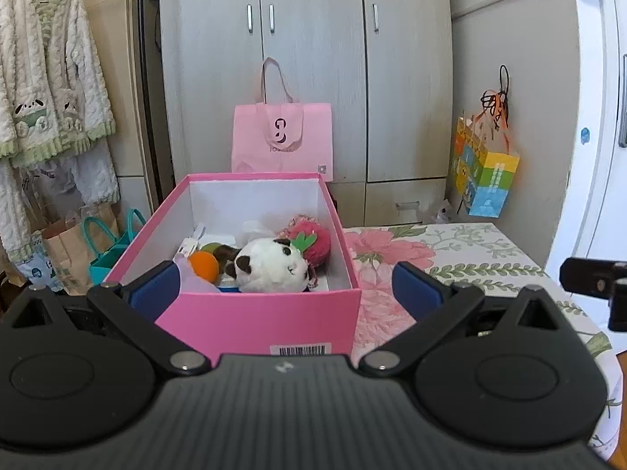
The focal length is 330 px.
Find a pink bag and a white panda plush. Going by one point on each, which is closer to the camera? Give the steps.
Pink bag: pixel (289, 136), depth ≈ 103.4 cm
White panda plush: pixel (269, 266), depth ≈ 32.3 cm
Compare the depths: 32.3 < 103.4
Closer to the camera: white panda plush
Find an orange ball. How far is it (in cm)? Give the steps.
Location: (203, 262)
Edge pixels: (193, 253), (217, 277)
Span in pixels = √((217 - 193)² + (277 - 253)²) = 34 px
Real span ≈ 3.9 cm
Distance from the camera = focal length × real span / span in pixels = 330 × 3.9 / 34 = 37.9 cm
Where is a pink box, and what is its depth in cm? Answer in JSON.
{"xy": [217, 324], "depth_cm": 23.6}
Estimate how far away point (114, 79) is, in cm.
115.8
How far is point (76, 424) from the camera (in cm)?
3.6
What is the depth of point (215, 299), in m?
0.227
